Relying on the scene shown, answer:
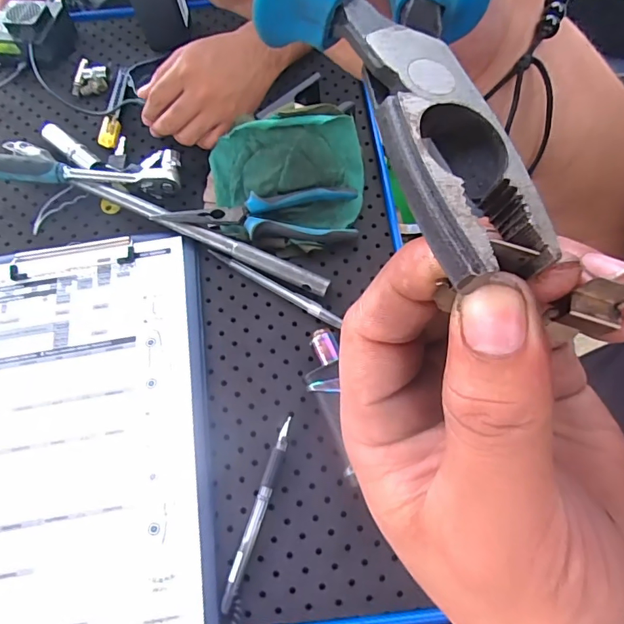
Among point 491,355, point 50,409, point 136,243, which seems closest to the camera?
point 491,355

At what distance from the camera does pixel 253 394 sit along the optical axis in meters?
0.397

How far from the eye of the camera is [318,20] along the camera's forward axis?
112mm

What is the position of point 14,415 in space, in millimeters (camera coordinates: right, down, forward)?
(-249, 86, 391)

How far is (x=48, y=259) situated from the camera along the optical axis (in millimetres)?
439

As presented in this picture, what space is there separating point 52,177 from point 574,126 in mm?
445

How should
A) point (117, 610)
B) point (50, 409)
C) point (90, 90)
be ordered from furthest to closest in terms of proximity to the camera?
point (90, 90) > point (50, 409) > point (117, 610)

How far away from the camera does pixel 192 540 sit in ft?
1.167

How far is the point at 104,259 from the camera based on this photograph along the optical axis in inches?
17.26

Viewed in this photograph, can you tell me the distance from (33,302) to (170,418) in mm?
177

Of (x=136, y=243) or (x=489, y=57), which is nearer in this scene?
(x=489, y=57)

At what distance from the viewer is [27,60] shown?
522mm

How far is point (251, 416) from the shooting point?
391 millimetres

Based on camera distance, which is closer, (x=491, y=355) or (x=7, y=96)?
(x=491, y=355)

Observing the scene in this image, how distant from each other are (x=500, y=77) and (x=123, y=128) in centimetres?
45.0

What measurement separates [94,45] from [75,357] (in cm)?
40.2

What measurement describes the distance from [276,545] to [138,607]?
10.2cm

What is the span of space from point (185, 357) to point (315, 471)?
14.6 cm

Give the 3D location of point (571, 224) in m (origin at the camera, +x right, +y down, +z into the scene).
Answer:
(0.135, -0.046, 0.236)

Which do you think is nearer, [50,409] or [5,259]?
[50,409]

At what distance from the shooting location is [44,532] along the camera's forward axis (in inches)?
14.13

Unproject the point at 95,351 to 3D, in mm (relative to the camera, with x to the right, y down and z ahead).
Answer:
(-191, 34, 410)

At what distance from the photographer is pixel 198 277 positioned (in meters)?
0.435
